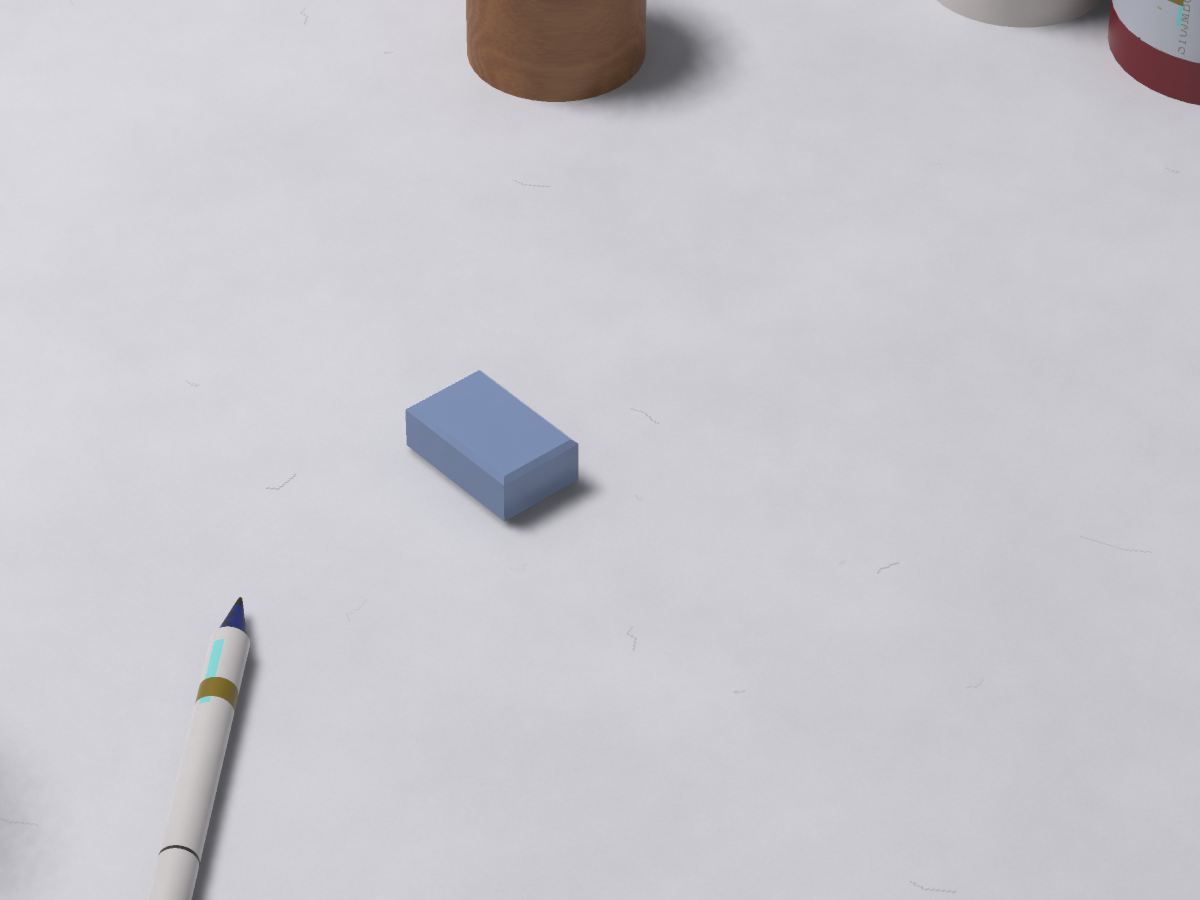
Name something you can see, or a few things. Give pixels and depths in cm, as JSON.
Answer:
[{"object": "block", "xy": [492, 445], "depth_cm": 103.4}]

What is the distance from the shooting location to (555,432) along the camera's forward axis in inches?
40.86

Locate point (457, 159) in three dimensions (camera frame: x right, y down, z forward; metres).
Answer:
(-0.042, -0.085, 1.156)

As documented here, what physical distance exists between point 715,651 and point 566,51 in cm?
24.3

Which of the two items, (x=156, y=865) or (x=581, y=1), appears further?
(x=581, y=1)

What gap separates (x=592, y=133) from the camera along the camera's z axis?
1.166m

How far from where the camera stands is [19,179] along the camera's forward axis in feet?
3.766

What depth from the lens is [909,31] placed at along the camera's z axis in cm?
120.7

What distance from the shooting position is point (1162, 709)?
98.1cm

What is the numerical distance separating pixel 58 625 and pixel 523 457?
5.05 inches

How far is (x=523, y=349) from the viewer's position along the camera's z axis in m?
1.089

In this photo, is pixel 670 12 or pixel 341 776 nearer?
pixel 341 776

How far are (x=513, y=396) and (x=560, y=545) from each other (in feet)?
0.153

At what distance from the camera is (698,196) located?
1.143 metres

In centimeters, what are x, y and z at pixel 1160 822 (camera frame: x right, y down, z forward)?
(13.5, 9.0, 95.1)

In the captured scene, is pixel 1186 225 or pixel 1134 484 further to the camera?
pixel 1186 225

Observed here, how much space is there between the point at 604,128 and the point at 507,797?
27.8 cm

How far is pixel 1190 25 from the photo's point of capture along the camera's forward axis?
45.74 inches
